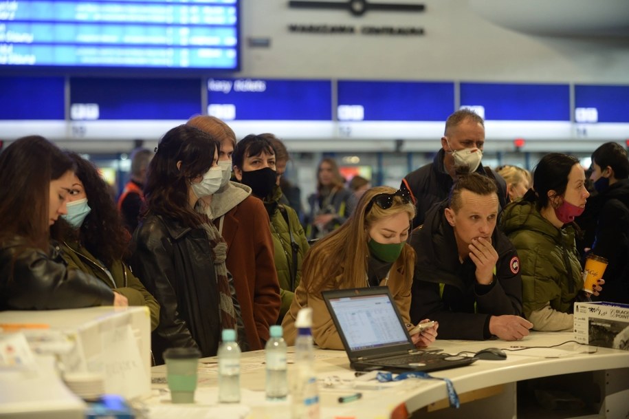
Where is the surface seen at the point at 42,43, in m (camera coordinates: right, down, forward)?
(-2.25, -1.37, 6.96)

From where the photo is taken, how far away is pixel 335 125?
7746 millimetres

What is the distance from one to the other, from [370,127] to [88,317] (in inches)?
229

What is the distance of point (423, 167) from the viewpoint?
4621 mm

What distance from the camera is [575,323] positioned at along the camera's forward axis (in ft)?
11.5

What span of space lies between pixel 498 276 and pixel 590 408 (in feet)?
2.18

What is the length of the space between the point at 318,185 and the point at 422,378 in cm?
446

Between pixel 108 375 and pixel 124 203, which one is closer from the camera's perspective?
pixel 108 375

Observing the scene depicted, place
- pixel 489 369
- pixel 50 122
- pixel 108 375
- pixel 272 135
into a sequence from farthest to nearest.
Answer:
pixel 50 122 > pixel 272 135 > pixel 489 369 > pixel 108 375

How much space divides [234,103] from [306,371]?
562 centimetres

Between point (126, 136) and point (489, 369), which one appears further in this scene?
point (126, 136)

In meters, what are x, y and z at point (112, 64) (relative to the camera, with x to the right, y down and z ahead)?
(-1.71, -1.22, 7.10)

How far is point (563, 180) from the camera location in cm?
387

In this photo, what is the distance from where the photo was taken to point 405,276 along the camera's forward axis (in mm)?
3457

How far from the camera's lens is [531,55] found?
8.35 metres

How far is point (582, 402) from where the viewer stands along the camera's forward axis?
3379mm

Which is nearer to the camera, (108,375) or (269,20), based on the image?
(108,375)

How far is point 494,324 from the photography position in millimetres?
3516

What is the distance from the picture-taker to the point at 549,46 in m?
8.39

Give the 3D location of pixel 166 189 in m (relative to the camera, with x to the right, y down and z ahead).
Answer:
(-0.58, -0.08, 3.30)

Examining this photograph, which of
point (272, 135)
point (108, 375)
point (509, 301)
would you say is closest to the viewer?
point (108, 375)

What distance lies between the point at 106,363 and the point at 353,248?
4.56ft

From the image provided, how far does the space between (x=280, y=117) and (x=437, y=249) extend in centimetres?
414
